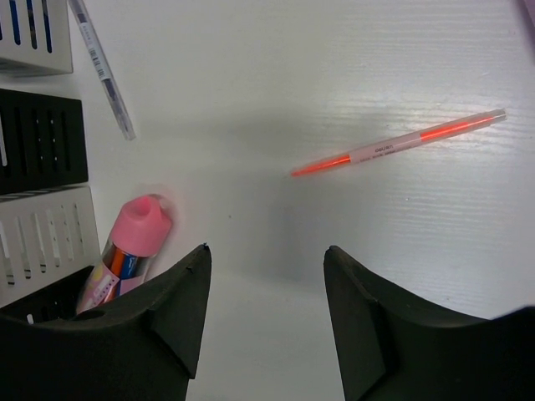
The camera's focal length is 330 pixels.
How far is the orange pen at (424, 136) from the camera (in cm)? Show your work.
Actual span ≈ 14.5 cm
Edges: (292, 174), (505, 113)
Span in pixels = √((505 − 292)² + (174 − 113)²) = 222 px
Distance from the camera = focal length × actual span / span in pixels = 330 × 14.5 / 222 = 21.6 cm
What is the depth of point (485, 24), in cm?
20.2
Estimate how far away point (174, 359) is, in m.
0.091
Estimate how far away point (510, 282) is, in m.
0.227
